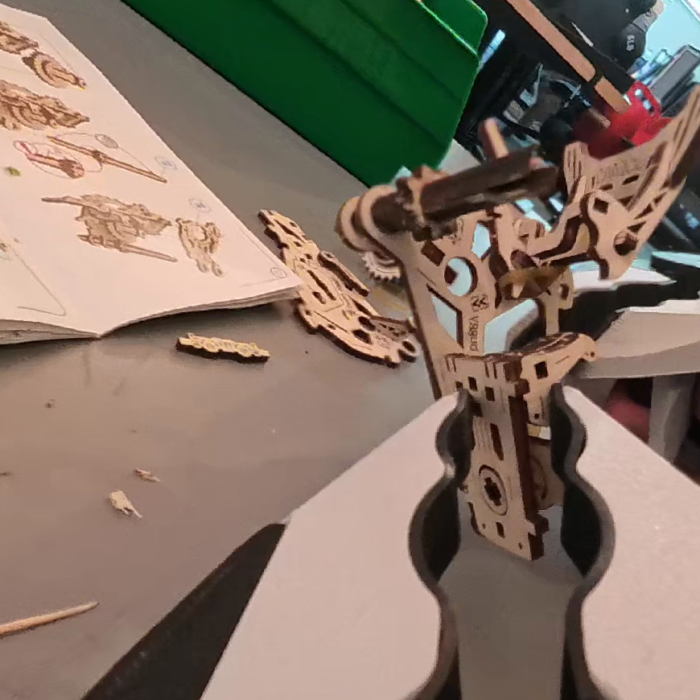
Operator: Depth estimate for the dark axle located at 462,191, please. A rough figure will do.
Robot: The depth is 13 centimetres.
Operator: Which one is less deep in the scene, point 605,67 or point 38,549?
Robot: The closer one is point 38,549.
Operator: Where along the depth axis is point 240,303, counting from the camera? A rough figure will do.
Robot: 27 centimetres or so.
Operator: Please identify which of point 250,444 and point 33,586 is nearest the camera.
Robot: Point 33,586 is the nearer one.
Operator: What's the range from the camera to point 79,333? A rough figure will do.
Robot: Looks like 22 centimetres.
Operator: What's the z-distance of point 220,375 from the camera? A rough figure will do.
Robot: Depth: 24 centimetres.
